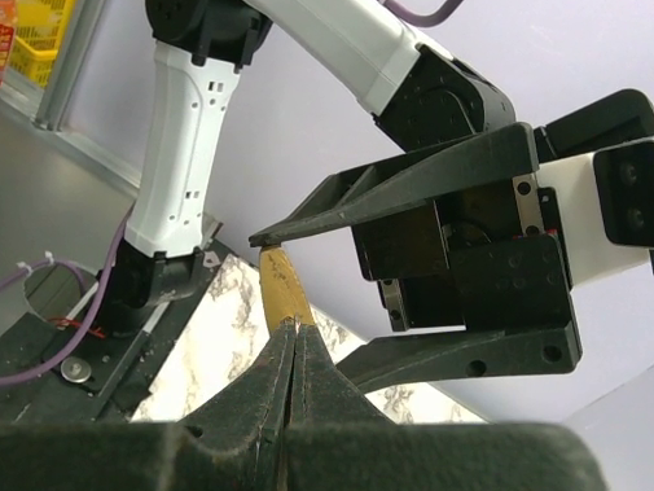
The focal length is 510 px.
- Given the surface at column 556, row 175 and the surface at column 626, row 296, return the one closer to the camera.
- the surface at column 556, row 175
- Work out how far the surface at column 57, row 4 is from the camera's viewpoint. A rough figure will do.
- approx. 1773mm
- How far from the camera would you say the surface at column 167, row 451 is? A rough figure will do.
- approx. 35mm
